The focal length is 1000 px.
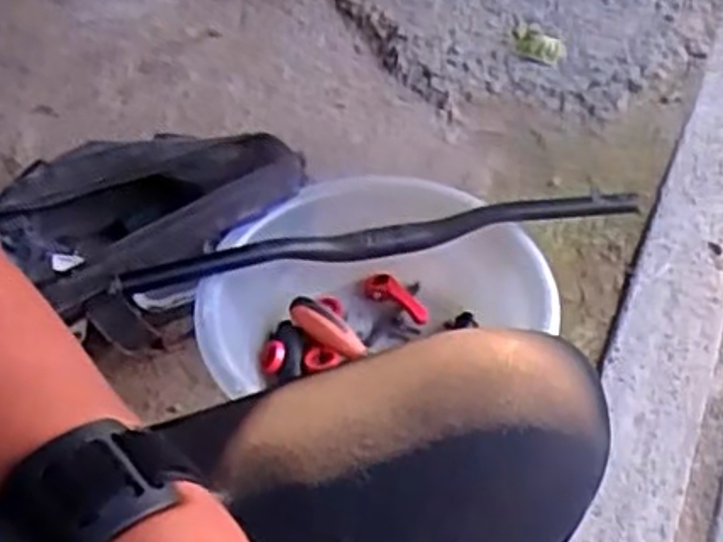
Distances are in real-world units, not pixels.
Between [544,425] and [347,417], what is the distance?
8.9cm

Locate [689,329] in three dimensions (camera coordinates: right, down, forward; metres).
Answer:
(0.365, 0.065, 1.074)

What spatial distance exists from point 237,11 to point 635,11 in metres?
0.574

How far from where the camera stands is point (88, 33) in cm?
143.8

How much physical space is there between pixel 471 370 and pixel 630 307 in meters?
0.677

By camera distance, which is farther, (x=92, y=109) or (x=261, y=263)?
(x=92, y=109)

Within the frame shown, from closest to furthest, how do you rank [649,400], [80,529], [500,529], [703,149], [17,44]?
[80,529] → [500,529] → [649,400] → [703,149] → [17,44]

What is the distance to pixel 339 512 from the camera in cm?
43.9

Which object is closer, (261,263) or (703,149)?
(261,263)

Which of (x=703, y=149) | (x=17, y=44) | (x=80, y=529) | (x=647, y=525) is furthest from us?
(x=17, y=44)

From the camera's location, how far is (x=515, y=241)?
1053mm

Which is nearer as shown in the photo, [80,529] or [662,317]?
[80,529]

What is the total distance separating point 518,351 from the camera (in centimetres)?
47.2

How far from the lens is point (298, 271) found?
3.421 feet

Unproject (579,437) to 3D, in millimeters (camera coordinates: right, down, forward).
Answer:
(101, 77, 453)

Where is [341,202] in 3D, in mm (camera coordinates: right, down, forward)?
(-20, -71, 1058)

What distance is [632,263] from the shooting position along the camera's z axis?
1135mm

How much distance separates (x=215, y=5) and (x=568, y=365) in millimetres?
1142

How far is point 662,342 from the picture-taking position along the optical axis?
41.75 inches

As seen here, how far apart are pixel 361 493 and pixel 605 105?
994mm

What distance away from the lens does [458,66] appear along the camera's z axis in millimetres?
1375

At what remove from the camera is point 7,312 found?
33.5 cm

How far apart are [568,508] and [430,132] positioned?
92.7cm
